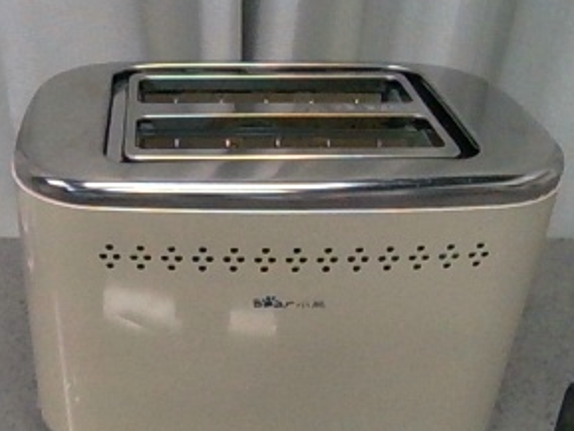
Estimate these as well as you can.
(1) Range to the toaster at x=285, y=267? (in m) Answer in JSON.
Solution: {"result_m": 0.342}
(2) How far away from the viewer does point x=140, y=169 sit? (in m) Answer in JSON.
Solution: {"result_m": 0.324}
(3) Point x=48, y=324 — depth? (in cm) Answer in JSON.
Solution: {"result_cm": 35.6}
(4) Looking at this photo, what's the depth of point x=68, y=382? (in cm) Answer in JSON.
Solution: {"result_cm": 37.1}
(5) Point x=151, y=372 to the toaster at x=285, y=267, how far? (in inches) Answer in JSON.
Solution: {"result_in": 3.3}
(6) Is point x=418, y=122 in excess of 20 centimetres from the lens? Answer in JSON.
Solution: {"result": true}
